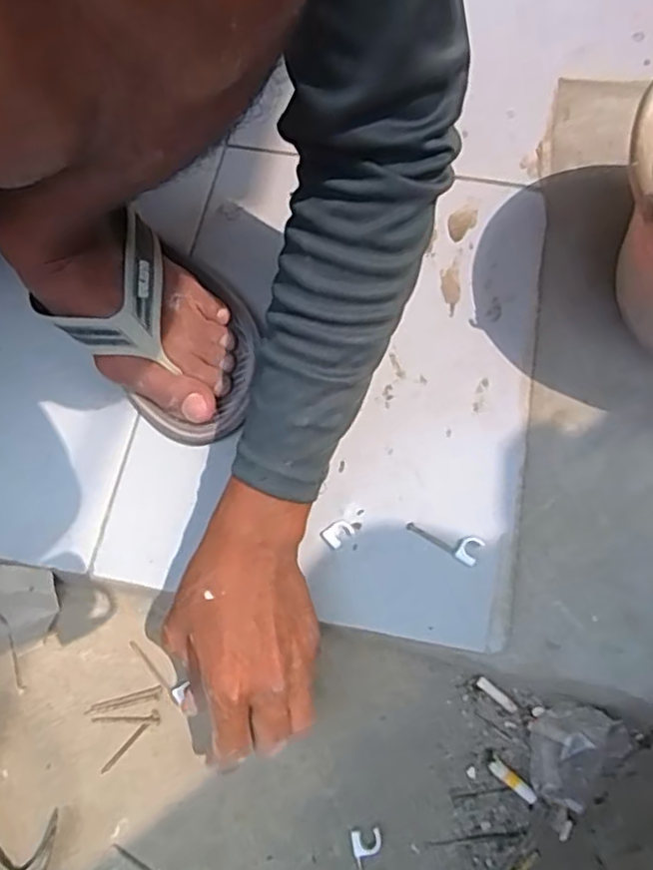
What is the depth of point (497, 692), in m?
0.452
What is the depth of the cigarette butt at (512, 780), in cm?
43.4
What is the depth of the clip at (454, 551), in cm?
45.5
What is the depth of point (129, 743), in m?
0.440
